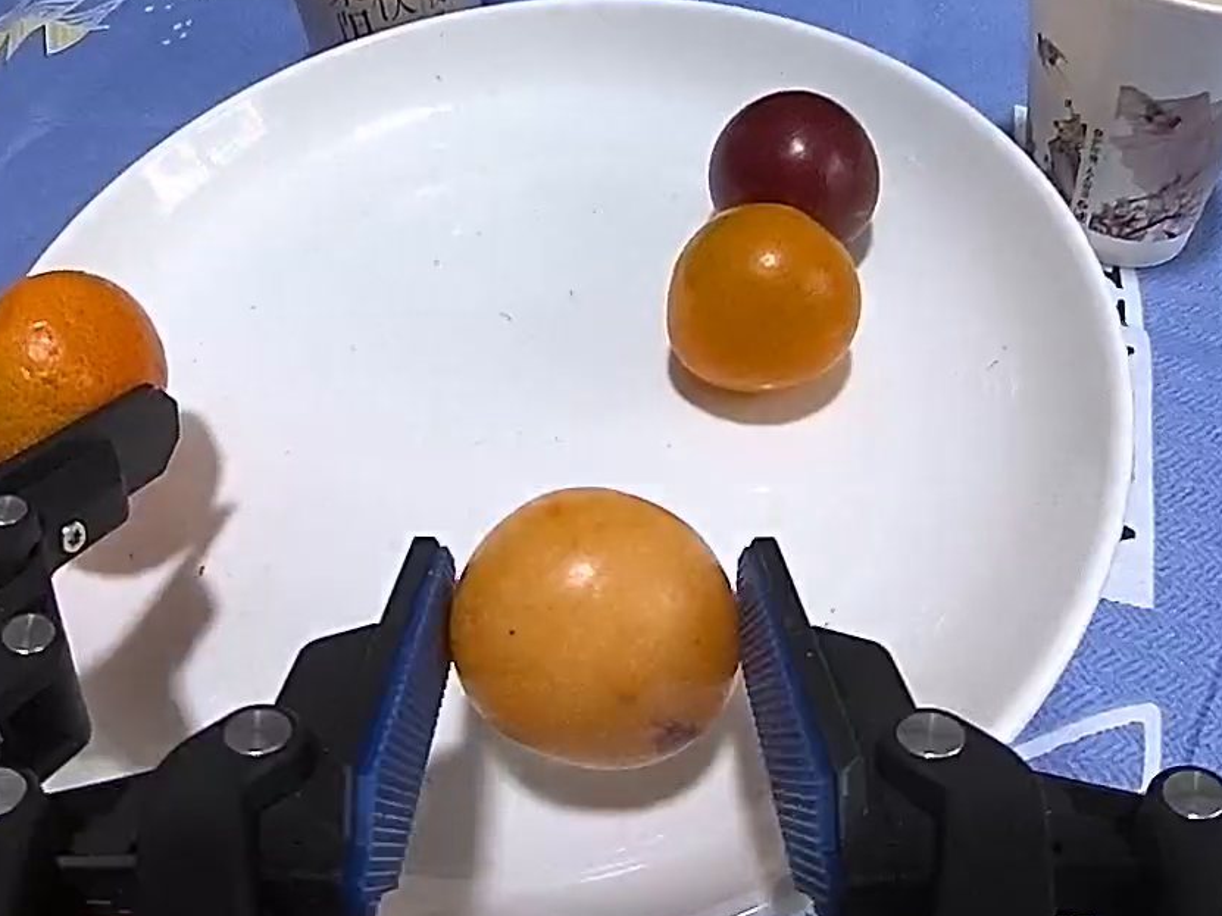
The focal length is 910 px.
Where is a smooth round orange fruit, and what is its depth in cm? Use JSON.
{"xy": [596, 628], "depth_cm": 10.3}
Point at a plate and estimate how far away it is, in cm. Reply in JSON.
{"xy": [400, 263], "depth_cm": 23.3}
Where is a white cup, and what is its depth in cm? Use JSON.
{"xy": [1160, 5], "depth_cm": 15.2}
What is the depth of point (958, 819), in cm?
6.2
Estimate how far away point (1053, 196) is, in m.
0.180
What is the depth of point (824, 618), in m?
0.152
